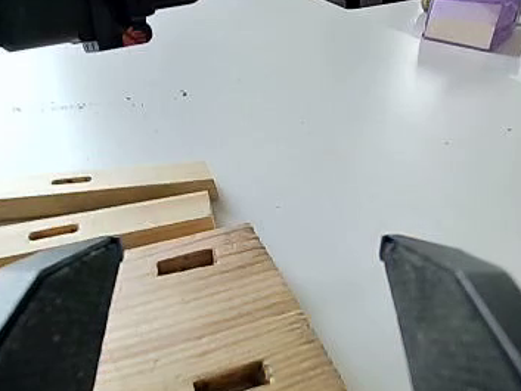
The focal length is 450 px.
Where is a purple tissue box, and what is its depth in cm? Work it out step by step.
Location: (464, 18)
Opposite edges: (431, 3), (518, 20)
Span in the image = √((518 − 431)² + (20 − 3)²) = 89 px
Actual span ≈ 11.9 cm
Distance = focal length × actual span / span in the image = 450 × 11.9 / 89 = 60.2 cm
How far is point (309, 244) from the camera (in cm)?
31.7
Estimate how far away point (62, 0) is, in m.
0.197
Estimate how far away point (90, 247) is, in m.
0.092
